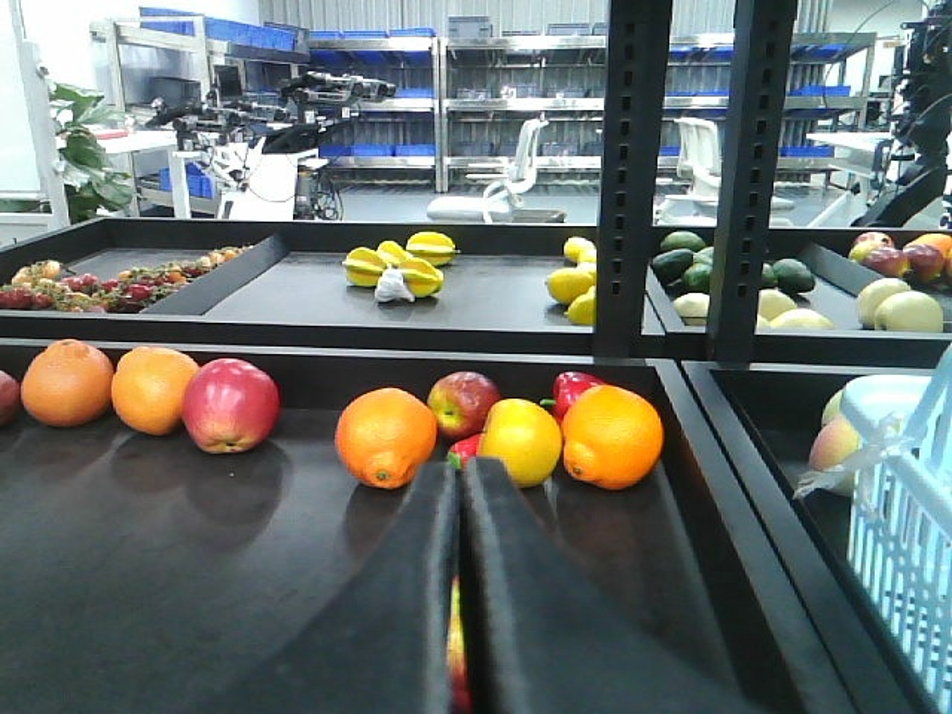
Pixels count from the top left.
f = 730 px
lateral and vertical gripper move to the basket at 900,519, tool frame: right: 11 inches, down: 8 inches
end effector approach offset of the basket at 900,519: 11 inches
